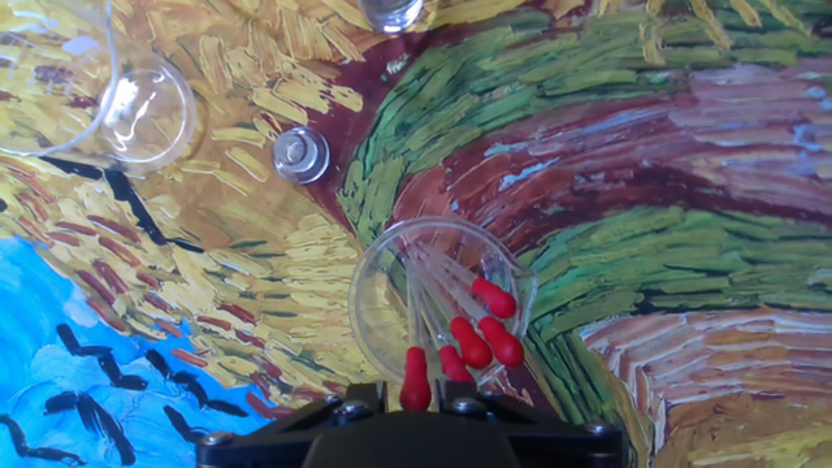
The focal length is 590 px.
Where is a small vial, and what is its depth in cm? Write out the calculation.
Pixel: (302, 148)
Edges: (301, 126), (301, 183)
Size in pixels = 183 − 126 = 57 px
Actual size ≈ 3.8 cm
Depth = focal length × actual size ÷ size in pixels = 590 × 3.8 ÷ 57 = 39.3 cm
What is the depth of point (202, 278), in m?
0.392
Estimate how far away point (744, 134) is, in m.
0.380
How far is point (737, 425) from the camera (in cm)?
37.8
